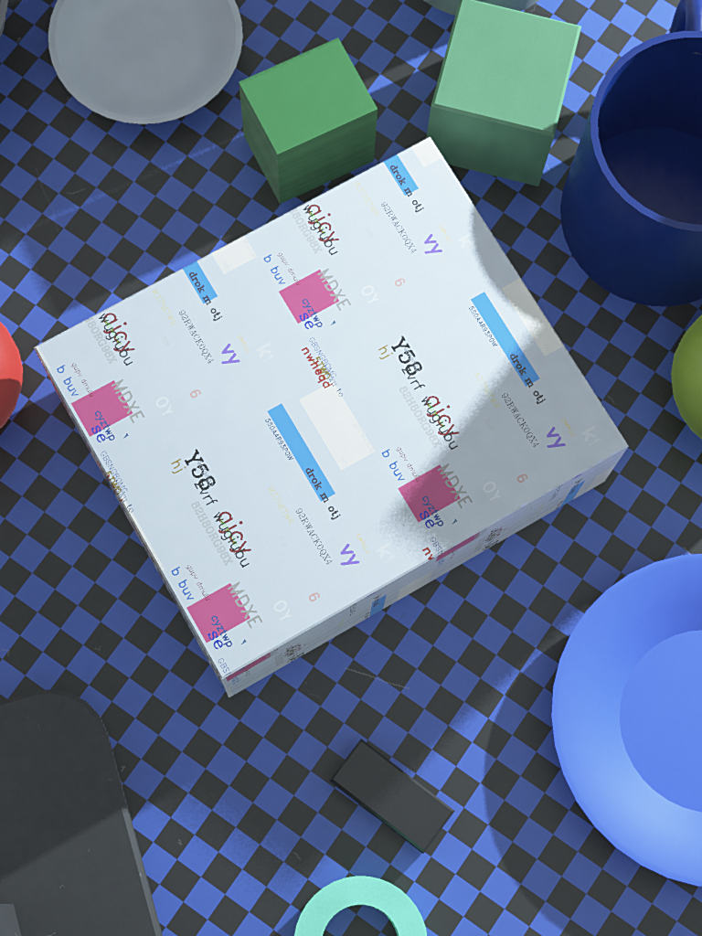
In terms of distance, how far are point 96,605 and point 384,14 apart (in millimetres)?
314

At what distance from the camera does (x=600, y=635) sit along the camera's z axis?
0.724 metres

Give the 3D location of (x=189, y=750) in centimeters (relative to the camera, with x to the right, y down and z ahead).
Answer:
(-6.9, 12.1, 72.2)

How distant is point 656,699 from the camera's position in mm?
728

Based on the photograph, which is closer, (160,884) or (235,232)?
(160,884)

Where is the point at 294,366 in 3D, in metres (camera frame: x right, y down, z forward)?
(-0.023, -0.042, 0.701)

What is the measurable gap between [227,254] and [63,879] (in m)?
0.269

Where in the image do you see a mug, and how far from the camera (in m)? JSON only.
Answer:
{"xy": [648, 167], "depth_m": 0.790}

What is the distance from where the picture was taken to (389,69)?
804 mm

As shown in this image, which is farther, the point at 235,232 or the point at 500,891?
the point at 235,232

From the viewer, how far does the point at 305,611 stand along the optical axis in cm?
67.6

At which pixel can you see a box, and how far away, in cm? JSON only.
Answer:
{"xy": [331, 413], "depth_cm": 69.7}

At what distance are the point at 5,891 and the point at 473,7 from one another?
1.413 feet

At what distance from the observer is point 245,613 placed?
26.58 inches

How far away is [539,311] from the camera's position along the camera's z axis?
0.710 metres

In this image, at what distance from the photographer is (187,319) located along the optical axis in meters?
0.706

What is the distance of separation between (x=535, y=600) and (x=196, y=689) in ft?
0.501

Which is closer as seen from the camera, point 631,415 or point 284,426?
point 284,426

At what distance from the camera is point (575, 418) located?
698 mm
